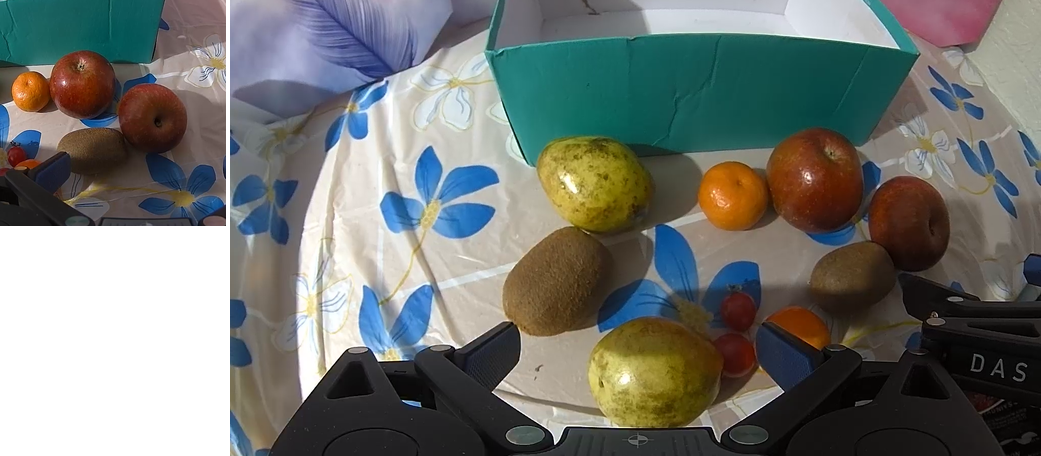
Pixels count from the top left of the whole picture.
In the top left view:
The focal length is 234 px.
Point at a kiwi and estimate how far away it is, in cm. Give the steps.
Position in the image: (93, 150)
Edges: (89, 128), (95, 174)
Size in the image = √((95 - 89)² + (174 - 128)²) = 46 px
Real size ≈ 4.3 cm
Depth = focal length · real size / size in the image = 234 · 4.3 / 46 = 21.9 cm
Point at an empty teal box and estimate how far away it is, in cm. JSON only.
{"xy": [48, 28], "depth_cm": 21.4}
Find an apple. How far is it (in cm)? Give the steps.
Position in the image: (152, 118)
Edges: (118, 118), (187, 118)
Size in the image = 187 - 118 = 69 px
Real size ≈ 6.4 cm
Depth = focal length · real size / size in the image = 234 · 6.4 / 69 = 21.7 cm
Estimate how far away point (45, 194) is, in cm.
6.8
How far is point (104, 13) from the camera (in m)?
0.212
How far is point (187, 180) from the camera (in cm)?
22.6
